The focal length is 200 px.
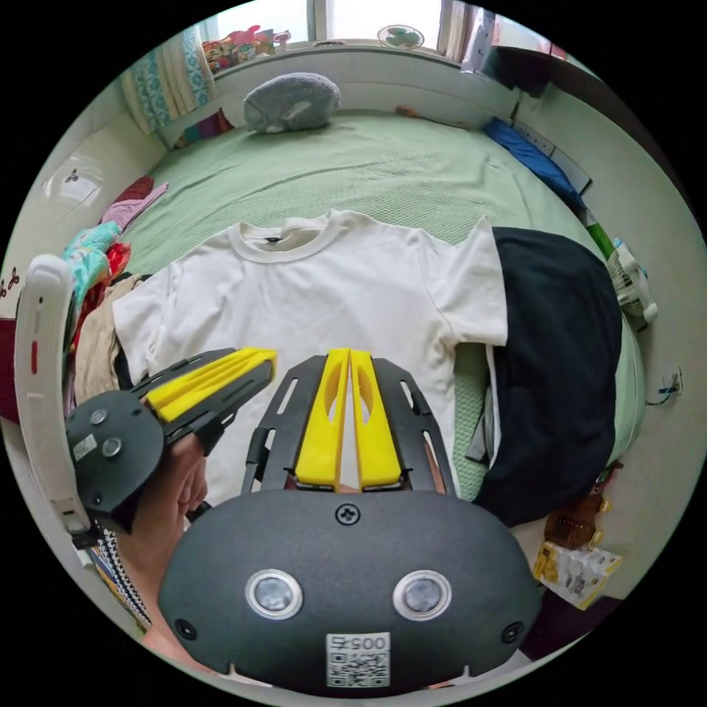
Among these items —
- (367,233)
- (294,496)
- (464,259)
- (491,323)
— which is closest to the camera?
(294,496)

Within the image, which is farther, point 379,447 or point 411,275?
point 411,275

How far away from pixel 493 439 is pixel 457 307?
0.17 meters

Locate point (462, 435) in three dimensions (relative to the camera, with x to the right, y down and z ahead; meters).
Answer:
(0.138, 0.101, 0.234)

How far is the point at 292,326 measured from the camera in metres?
0.27

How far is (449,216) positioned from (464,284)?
205 millimetres

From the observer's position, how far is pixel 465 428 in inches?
9.29

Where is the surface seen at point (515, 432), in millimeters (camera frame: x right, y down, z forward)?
(167, 78, 168)

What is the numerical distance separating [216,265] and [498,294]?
440 mm

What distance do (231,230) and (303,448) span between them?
0.41 meters

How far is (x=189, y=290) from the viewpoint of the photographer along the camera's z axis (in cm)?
28.2

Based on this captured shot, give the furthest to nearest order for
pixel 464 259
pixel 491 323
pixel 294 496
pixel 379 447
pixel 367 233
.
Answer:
pixel 367 233, pixel 464 259, pixel 491 323, pixel 379 447, pixel 294 496

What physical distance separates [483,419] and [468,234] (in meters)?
0.32

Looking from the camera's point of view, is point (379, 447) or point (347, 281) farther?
point (347, 281)

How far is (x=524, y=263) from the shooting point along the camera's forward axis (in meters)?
0.19

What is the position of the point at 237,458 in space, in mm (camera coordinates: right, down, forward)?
(-160, 136, 231)

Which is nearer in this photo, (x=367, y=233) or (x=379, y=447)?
(x=379, y=447)

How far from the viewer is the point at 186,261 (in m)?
0.30

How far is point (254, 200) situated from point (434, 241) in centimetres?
39.3

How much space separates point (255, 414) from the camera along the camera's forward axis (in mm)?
245

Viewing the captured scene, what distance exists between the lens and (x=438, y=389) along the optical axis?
0.24m

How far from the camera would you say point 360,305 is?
27.2 centimetres

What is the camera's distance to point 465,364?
25.1 cm
